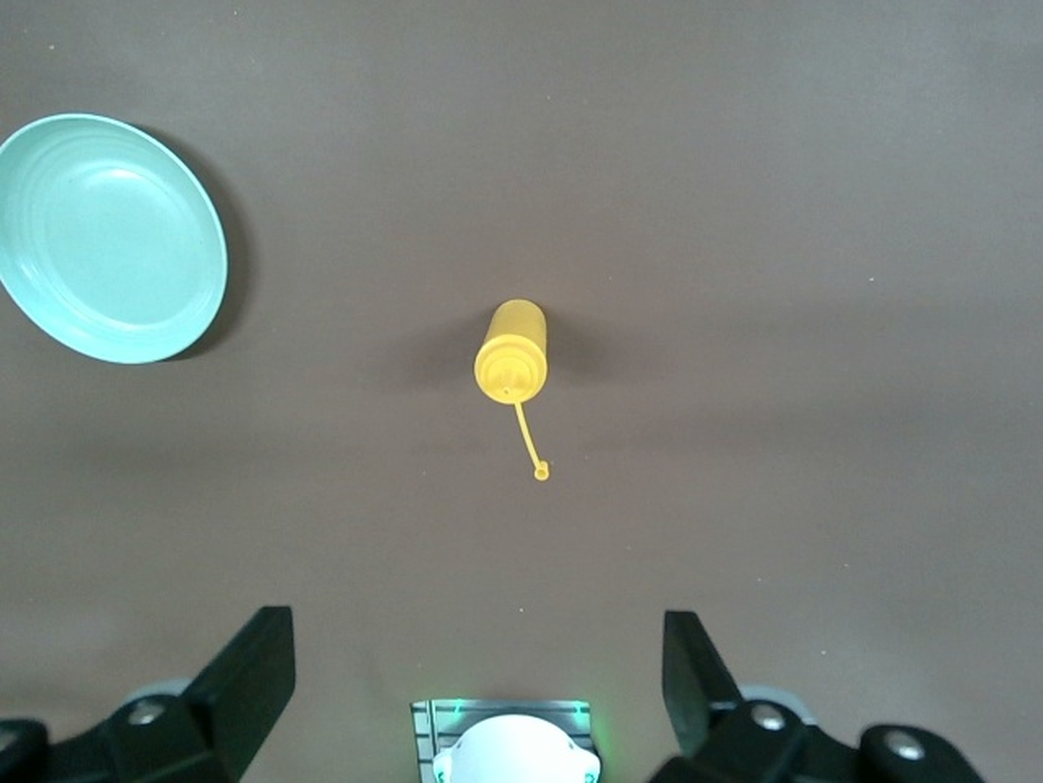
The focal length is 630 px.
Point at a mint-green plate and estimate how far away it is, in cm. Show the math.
Pixel: (114, 256)
Edges: (114, 119), (114, 361)
Span in pixels = 361 - 119 = 242 px
True span ≈ 19.8 cm
Depth = focal length · true span / span in pixels = 630 · 19.8 / 242 = 51.5 cm
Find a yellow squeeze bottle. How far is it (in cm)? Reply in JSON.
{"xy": [512, 358], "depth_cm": 40.6}
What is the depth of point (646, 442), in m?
0.579
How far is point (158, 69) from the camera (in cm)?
48.7
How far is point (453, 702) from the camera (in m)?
0.695
